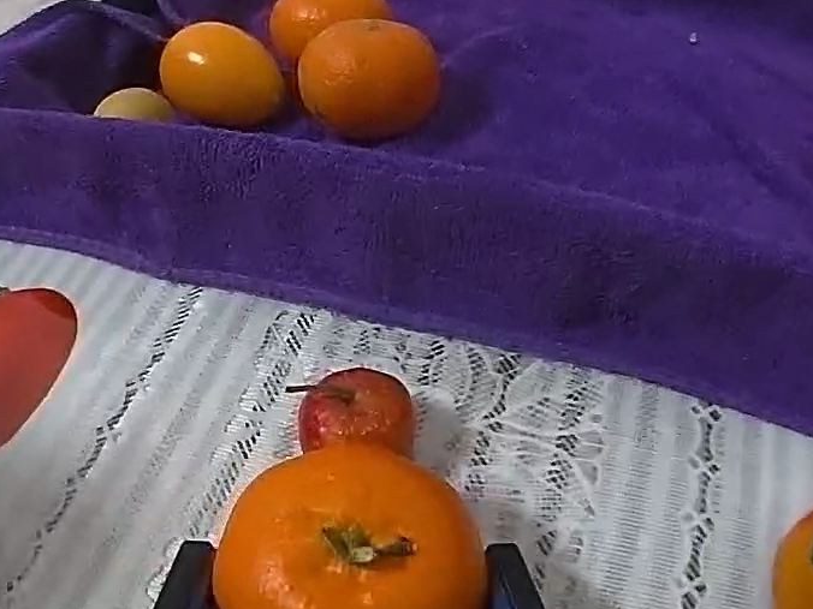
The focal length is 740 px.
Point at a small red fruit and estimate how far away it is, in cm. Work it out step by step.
Position in the image: (350, 405)
Opposite edges: (300, 408), (414, 412)
Size in pixels = √((414 − 300)² + (412 − 408)²) = 114 px
Actual size ≈ 2.1 cm
Distance = focal length × actual size ÷ size in pixels = 740 × 2.1 ÷ 114 = 13.6 cm
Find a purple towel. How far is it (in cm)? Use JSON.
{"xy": [658, 53], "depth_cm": 23.9}
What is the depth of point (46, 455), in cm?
15.3
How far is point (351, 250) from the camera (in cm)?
16.0
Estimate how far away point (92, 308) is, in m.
0.181
